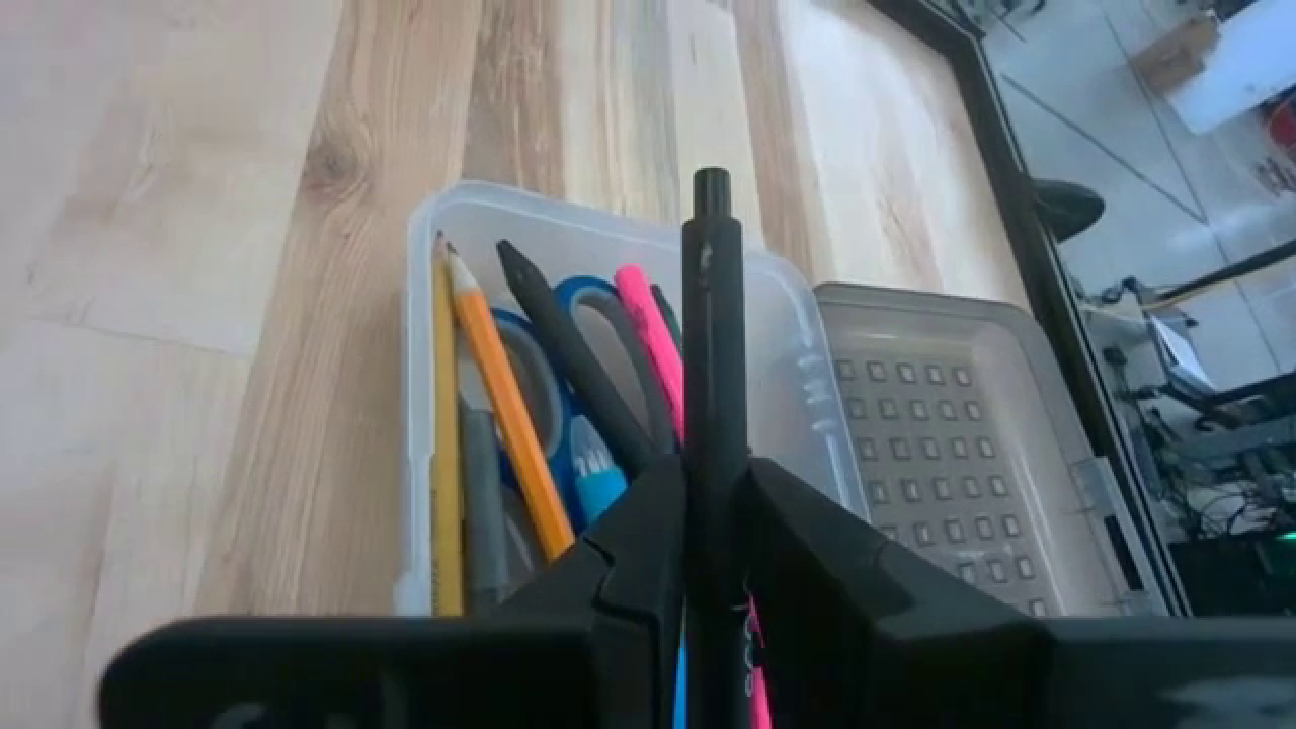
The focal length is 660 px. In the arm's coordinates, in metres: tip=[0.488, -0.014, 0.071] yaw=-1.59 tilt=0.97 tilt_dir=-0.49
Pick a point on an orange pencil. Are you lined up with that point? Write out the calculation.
Orange pencil: at (513, 424)
Spot straight below the gripper: (515, 561)
Offset right in the picture: about -0.016 m
Offset up in the picture: about 0.025 m
Picture right, in the arm's axes = (cos(yaw), sin(yaw)) = (cos(-1.59), sin(-1.59)) = (-0.019, -1.000)
Picture up, in the arm's axes = (-sin(yaw), cos(yaw)) = (1.000, -0.019)
Move = offset right * picture right + offset up * picture up = -0.016 * (-0.019, -1.000) + 0.025 * (1.000, -0.019) = (0.025, 0.016) m
Goal = tip + move = (0.488, -0.014) + (0.025, 0.016) = (0.513, 0.002) m
Length of the move = sqrt(0.025^2 + 0.016^2) = 0.030 m
Lined up (within 0.02 m)? 0.030 >= 0.02, so no
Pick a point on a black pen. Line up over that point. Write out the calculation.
Black pen: at (705, 322)
Spot straight below the gripper: (515, 561)
Offset right in the picture: about -0.011 m, after correcting for the viewing angle (in raw pixels, the point is right of the landing spot)
Offset up in the picture: about 0.020 m
Picture right, in the arm's axes = (cos(yaw), sin(yaw)) = (cos(-1.59), sin(-1.59)) = (-0.019, -1.000)
Picture up, in the arm's axes = (-sin(yaw), cos(yaw)) = (1.000, -0.019)
Move = offset right * picture right + offset up * picture up = -0.011 * (-0.019, -1.000) + 0.020 * (1.000, -0.019) = (0.020, 0.011) m
Goal = tip + move = (0.488, -0.014) + (0.020, 0.011) = (0.508, -0.003) m
Length of the move = sqrt(0.020^2 + 0.011^2) = 0.023 m
Lined up before moving (within 0.02 m)? 0.023 >= 0.02, so no
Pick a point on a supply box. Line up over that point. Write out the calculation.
Supply box: at (438, 256)
Spot straight below the gripper: (515, 561)
Offset right in the picture: about -0.039 m
Offset up in the picture: about 0.064 m
Picture right, in the arm's axes = (cos(yaw), sin(yaw)) = (cos(-1.59), sin(-1.59)) = (-0.019, -1.000)
Picture up, in the arm's axes = (-sin(yaw), cos(yaw)) = (1.000, -0.019)
Move = offset right * picture right + offset up * picture up = -0.039 * (-0.019, -1.000) + 0.064 * (1.000, -0.019) = (0.065, 0.038) m
Goal = tip + move = (0.488, -0.014) + (0.065, 0.038) = (0.553, 0.024) m
Length of the move = sqrt(0.065^2 + 0.038^2) = 0.075 m
Lined up before moving (within 0.02 m)? 0.075 >= 0.02, so no
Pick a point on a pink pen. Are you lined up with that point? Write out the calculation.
Pink pen: at (646, 333)
Spot straight below the gripper: (515, 561)
Offset right in the picture: about 0.025 m
Offset up in the picture: about 0.065 m
Picture right, in the arm's axes = (cos(yaw), sin(yaw)) = (cos(-1.59), sin(-1.59)) = (-0.019, -1.000)
Picture up, in the arm's axes = (-sin(yaw), cos(yaw)) = (1.000, -0.019)
Move = offset right * picture right + offset up * picture up = 0.025 * (-0.019, -1.000) + 0.065 * (1.000, -0.019) = (0.065, -0.026) m
Goal = tip + move = (0.488, -0.014) + (0.065, -0.026) = (0.553, -0.040) m
Length of the move = sqrt(0.065^2 + (-0.026)^2) = 0.070 m
Lined up (within 0.02 m)? 0.070 >= 0.02, so no
